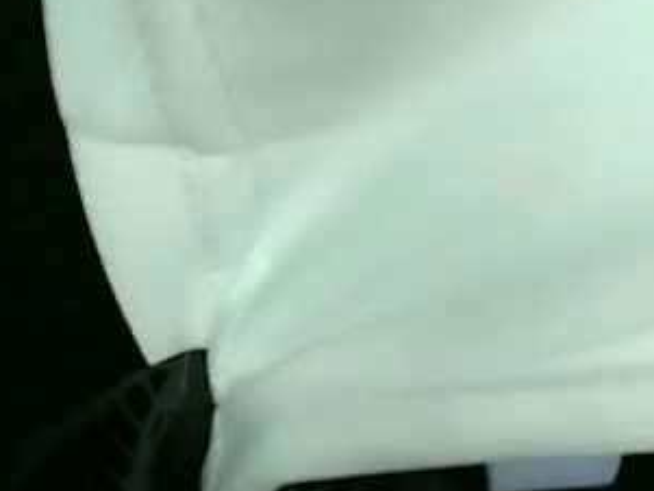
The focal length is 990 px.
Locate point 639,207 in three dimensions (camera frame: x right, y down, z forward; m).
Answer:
(0.041, -0.005, 0.133)

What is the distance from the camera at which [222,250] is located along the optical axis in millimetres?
132

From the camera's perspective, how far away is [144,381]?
4.83 inches

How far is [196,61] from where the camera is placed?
124 mm

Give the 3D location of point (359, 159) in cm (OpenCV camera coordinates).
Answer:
(0.4, -1.1, 13.0)

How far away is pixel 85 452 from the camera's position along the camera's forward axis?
4.24 inches

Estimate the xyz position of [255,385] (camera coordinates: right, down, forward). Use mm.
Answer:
(-9, 18, 129)

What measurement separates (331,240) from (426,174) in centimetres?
1.5

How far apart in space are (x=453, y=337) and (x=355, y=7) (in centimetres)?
4.5

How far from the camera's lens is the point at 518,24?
127 millimetres

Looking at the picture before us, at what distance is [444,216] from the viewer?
0.131 meters

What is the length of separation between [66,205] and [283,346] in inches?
1.36

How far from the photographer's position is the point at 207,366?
0.132 meters

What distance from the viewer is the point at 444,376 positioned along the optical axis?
0.437ft

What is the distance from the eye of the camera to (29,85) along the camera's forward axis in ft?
0.407

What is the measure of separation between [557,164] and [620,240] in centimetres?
1.4

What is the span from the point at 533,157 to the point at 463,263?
0.017 meters

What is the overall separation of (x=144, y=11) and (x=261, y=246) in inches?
1.33
